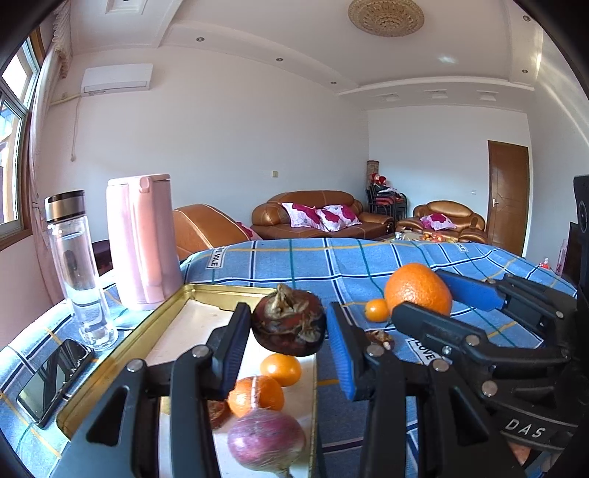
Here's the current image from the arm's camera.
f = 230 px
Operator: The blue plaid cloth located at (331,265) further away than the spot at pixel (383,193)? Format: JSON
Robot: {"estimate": false}
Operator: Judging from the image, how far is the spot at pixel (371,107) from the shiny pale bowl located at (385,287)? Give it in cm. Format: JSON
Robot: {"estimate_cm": null}
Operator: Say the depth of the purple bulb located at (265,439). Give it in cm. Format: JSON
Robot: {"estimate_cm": 9.7}
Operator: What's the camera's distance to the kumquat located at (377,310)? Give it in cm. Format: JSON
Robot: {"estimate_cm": 29.4}
